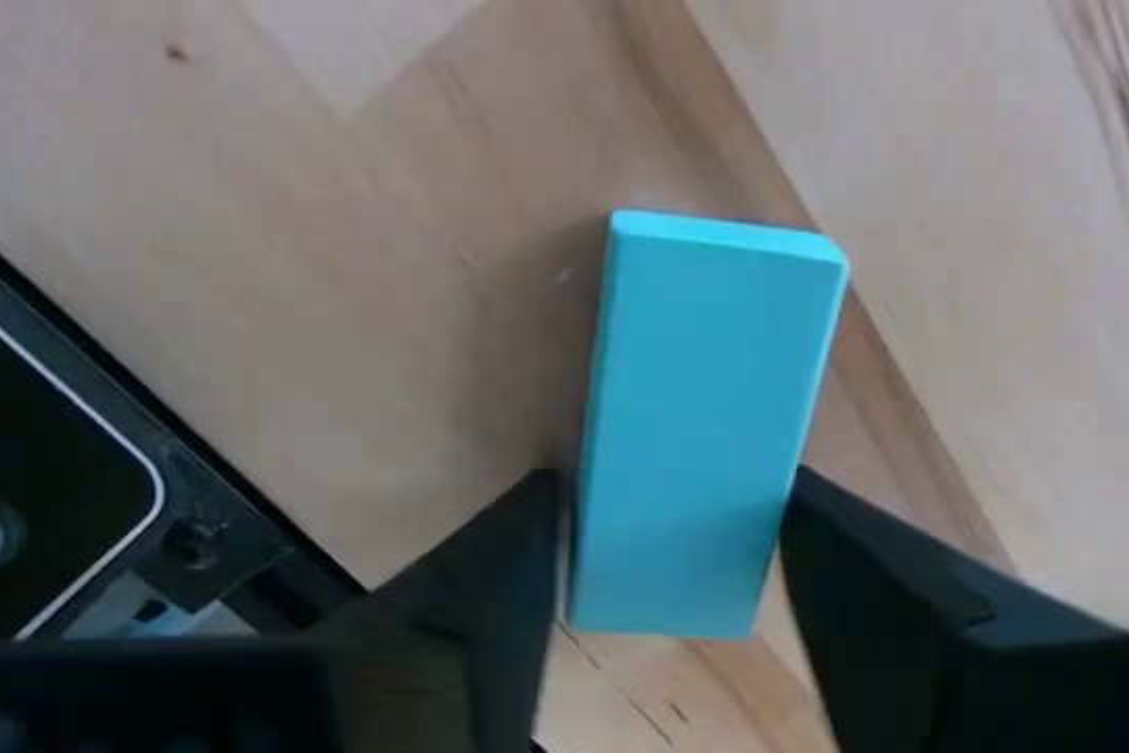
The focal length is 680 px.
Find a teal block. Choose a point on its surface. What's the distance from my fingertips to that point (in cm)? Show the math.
Where the fingertips would meet: pixel (675, 494), depth ≈ 10.9 cm
Teal block: pixel (724, 289), depth ≈ 8.3 cm
Forward = object depth - fingertip depth = 8.3 - 10.9 = -2.6 cm
Right of the fingertips ≈ 0.4 cm
Down from the fingertips ≈ -2.9 cm
Straight-line distance = √(forward² + right² + down²) = √((-2.6)² + 0.4² + (-2.9)²) = 3.9 cm
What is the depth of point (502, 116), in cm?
8.5
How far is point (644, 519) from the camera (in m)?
0.096
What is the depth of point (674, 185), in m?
0.088
